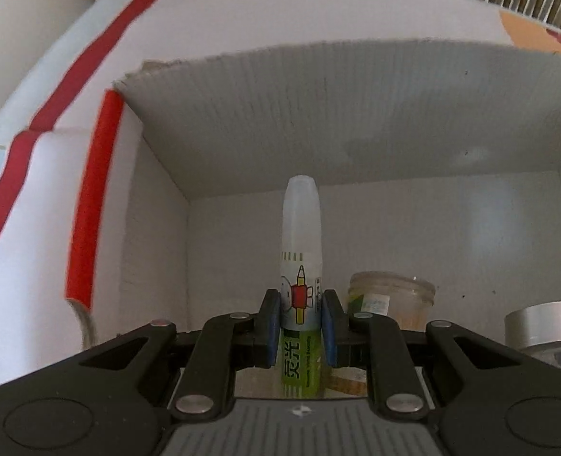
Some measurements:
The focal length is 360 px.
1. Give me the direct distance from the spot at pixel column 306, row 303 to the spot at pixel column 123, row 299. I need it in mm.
Looks like 70 millimetres.
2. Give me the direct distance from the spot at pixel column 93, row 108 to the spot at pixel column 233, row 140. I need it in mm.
Looks like 195 millimetres.
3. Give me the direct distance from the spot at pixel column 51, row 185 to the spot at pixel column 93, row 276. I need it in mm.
Looks like 196 millimetres.
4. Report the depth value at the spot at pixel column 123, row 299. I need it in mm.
It's 127 millimetres away.
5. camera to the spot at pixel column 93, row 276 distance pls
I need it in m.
That's 0.110 metres.
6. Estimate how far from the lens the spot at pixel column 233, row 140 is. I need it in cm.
Looks like 17.5 centimetres.
